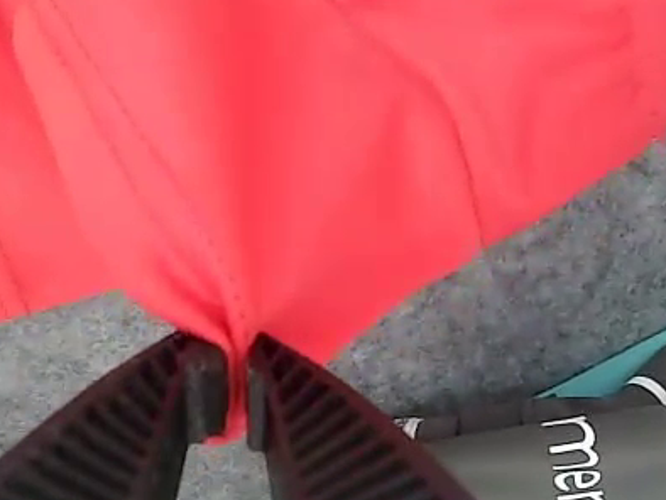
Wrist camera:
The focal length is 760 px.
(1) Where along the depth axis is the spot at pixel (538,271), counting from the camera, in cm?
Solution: I'd estimate 24.9 centimetres.
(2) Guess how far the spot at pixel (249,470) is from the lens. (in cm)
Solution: That's 26.2 centimetres.
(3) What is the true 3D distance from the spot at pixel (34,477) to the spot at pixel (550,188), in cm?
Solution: My estimate is 15.6 centimetres.
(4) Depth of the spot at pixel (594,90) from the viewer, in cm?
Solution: Approximately 20.0 centimetres.
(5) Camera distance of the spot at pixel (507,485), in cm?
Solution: Approximately 23.4 centimetres.
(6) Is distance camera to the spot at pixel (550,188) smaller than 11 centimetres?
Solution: No.
